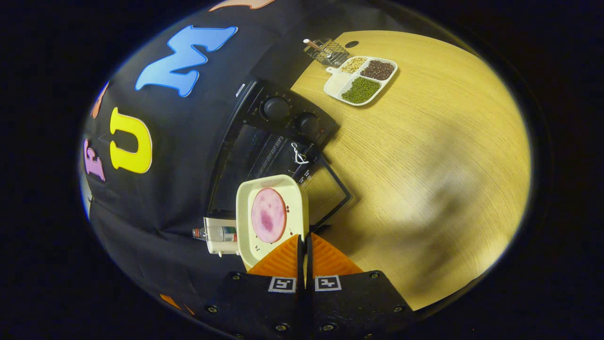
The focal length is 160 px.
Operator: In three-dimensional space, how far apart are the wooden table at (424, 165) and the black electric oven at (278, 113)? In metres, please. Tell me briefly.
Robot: About 0.220 m apart.
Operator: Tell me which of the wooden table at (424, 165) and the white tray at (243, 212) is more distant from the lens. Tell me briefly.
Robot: The white tray, by depth.
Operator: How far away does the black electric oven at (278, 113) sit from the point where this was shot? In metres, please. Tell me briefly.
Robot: About 0.194 m from the camera.
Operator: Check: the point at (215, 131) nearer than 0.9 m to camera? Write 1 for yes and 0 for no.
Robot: 1
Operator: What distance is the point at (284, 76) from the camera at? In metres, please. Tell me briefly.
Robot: Looks like 0.393 m.
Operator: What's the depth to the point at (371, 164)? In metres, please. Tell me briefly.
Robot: Estimated at 0.222 m.
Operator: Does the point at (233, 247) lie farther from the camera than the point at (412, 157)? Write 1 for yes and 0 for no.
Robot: 1
